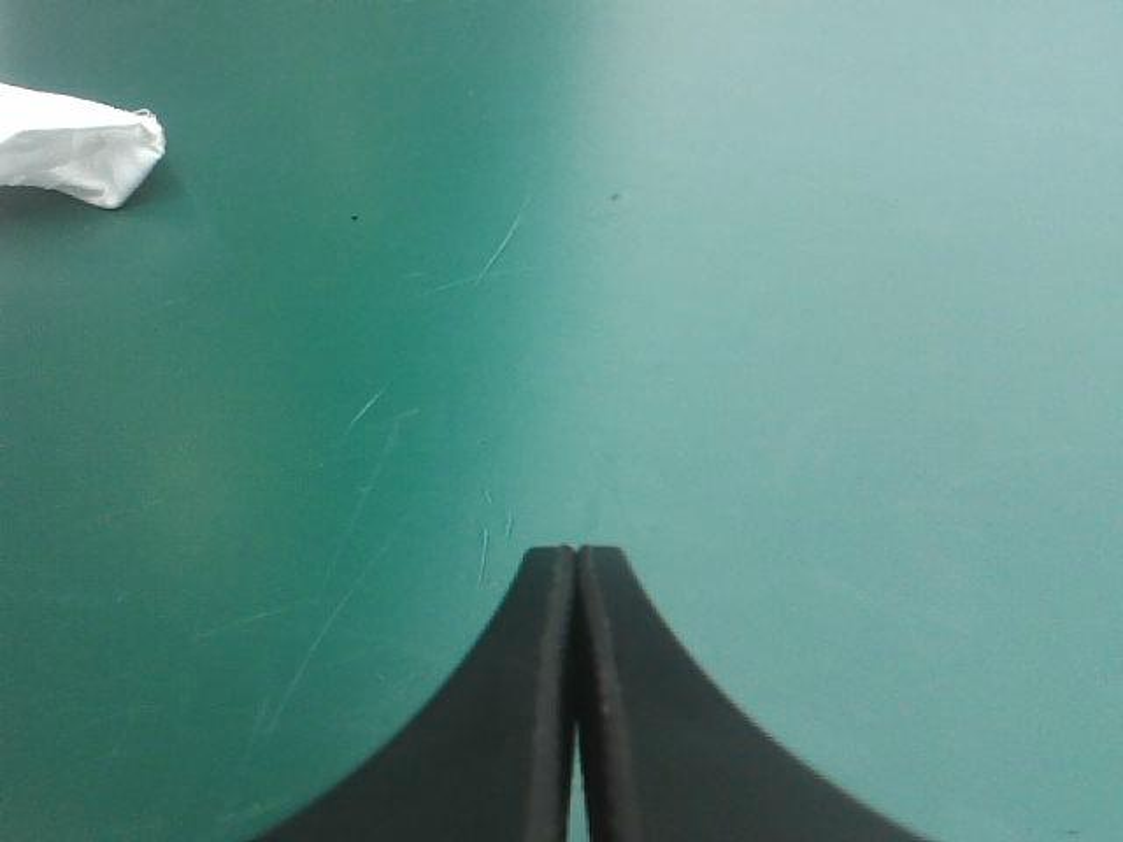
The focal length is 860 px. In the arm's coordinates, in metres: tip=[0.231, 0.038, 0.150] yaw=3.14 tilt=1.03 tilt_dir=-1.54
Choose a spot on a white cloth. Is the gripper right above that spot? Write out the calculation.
White cloth: pixel (88, 149)
Spot straight below the gripper: (580, 766)
Gap right in the image ≈ -0.166 m
Gap up in the image ≈ 0.196 m
Image right, in the arm's axes = (cos(yaw), sin(yaw)) = (cos(3.14), sin(3.14)) = (-1.000, 0.002)
Image up, in the arm's axes = (-sin(yaw), cos(yaw)) = (-0.002, -1.000)
Move = gap right × image right + gap up × image up = -0.166 × (-1.000, 0.002) + 0.196 × (-0.002, -1.000) = (0.166, -0.196) m
New position = tip + move = (0.231, 0.038) + (0.166, -0.196) = (0.397, -0.158) m
Distance to move = √(0.166² + (-0.196)²) = 0.257 m
Lined up (within 0.02 m)? 0.257 ≥ 0.02, so no
